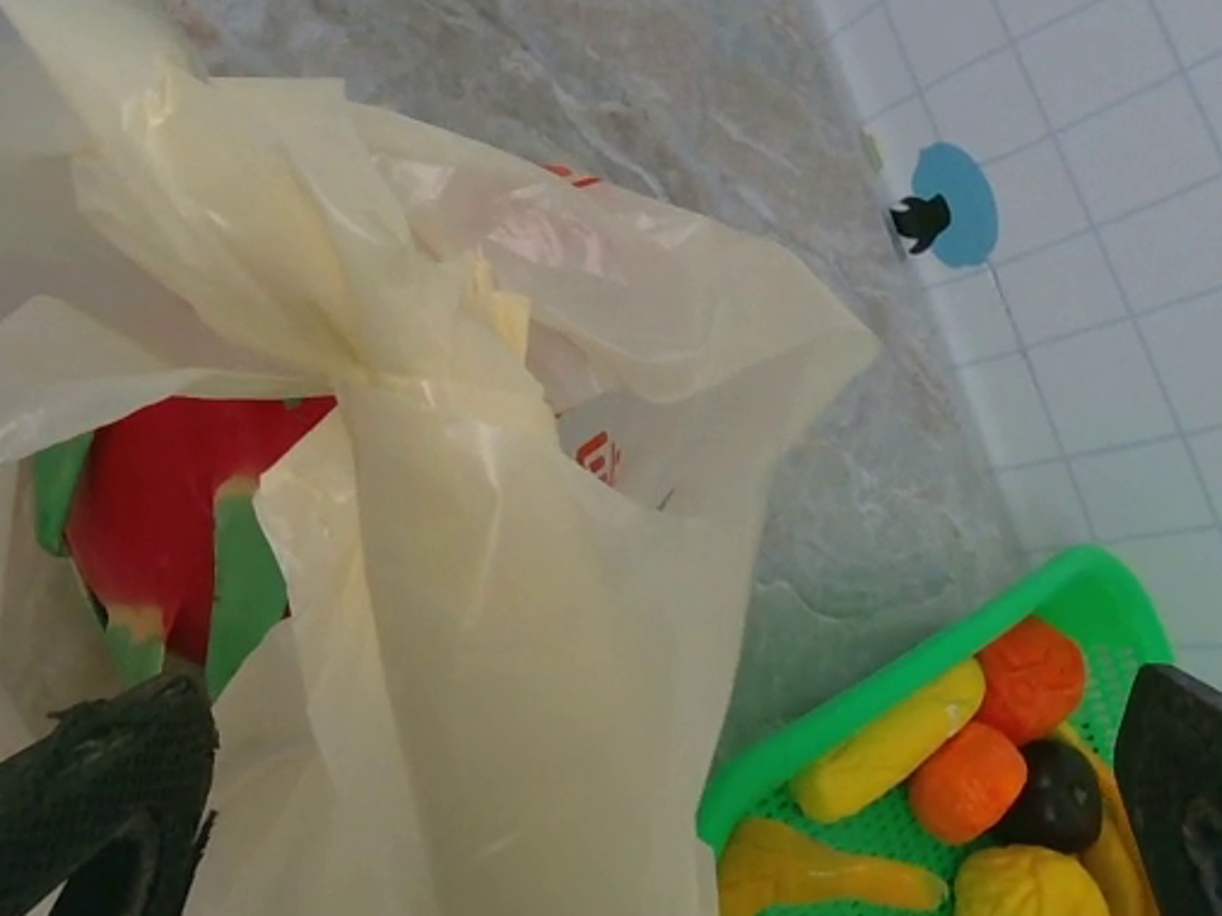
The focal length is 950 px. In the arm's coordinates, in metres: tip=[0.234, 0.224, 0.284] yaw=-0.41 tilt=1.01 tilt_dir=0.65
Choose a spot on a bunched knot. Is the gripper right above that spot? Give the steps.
Bunched knot: at (398, 372)
Spot straight below the gripper: (625, 721)
Error right in the picture ≈ -0.027 m
Error up in the picture ≈ 0.034 m
Picture right, in the arm's axes = (cos(yaw), sin(yaw)) = (cos(-0.41), sin(-0.41)) = (0.917, -0.399)
Picture up, in the arm's axes = (-sin(yaw), cos(yaw)) = (0.399, 0.917)
Move = error right × picture right + error up × picture up = -0.027 × (0.917, -0.399) + 0.034 × (0.399, 0.917) = (-0.011, 0.042) m
Target = tip + move = (0.234, 0.224) + (-0.011, 0.042) = (0.223, 0.266) m
Length of the move = √((-0.011)² + 0.042²) = 0.043 m
Lined up (within 0.02 m)? 0.043 ≥ 0.02, so no
